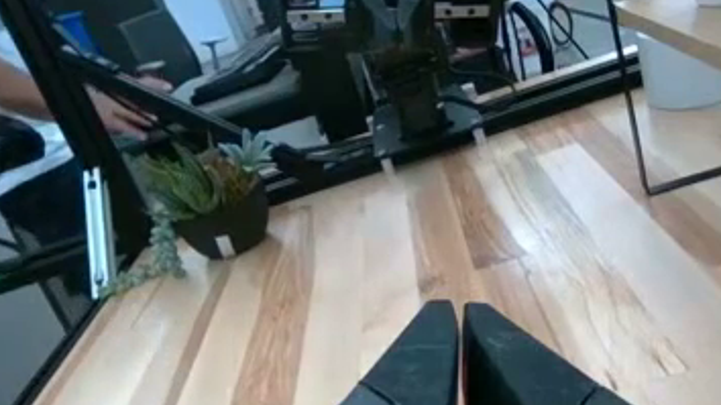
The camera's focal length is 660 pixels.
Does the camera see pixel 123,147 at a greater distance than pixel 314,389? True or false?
true

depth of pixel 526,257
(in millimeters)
Pixel 526,257 sits 486 millimetres from the camera.

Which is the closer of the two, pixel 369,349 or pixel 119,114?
Between pixel 369,349 and pixel 119,114, the one more in the foreground is pixel 369,349.

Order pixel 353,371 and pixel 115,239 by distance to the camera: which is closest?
Of pixel 353,371 and pixel 115,239, the shallower in depth is pixel 353,371.

